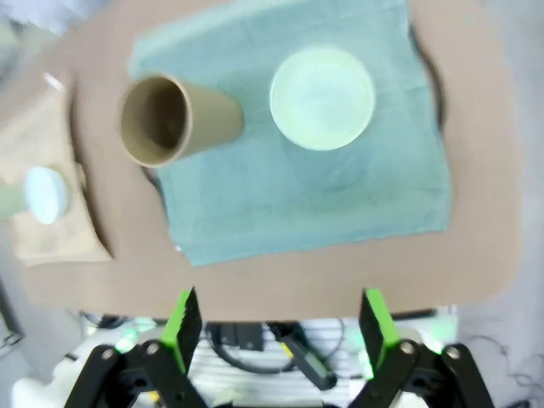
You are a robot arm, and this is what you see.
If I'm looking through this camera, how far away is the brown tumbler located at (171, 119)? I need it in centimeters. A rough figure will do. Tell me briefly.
The brown tumbler located at (171, 119) is at a depth of 34 centimeters.

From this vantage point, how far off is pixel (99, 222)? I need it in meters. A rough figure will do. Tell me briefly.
Pixel (99, 222) sits 0.53 meters from the camera.

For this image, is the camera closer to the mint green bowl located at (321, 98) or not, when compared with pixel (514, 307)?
yes

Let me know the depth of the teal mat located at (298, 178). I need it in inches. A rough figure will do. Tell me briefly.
From the lens, the teal mat located at (298, 178) is about 16 inches away.

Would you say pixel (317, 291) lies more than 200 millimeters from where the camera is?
yes

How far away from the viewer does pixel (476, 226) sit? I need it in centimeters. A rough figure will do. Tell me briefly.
Looking through the camera, pixel (476, 226) is about 36 centimeters away.

